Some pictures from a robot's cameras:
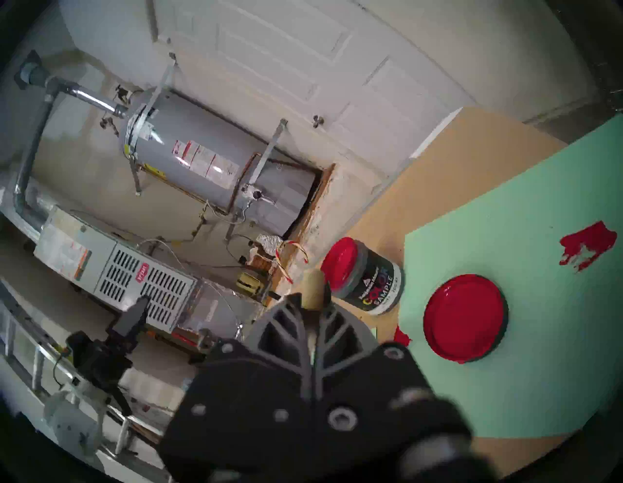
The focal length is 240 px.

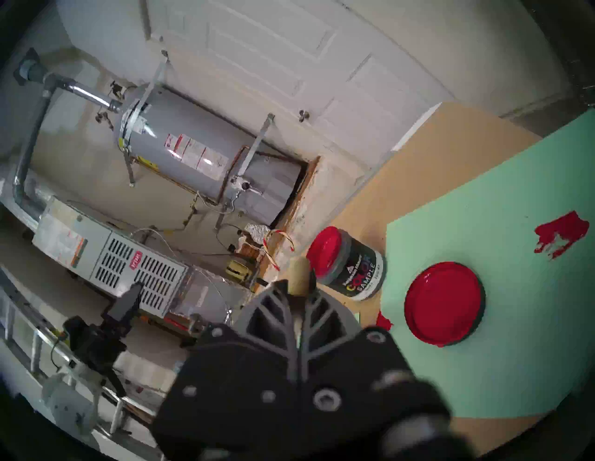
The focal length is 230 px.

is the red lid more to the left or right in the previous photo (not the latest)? right
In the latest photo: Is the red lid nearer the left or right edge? right
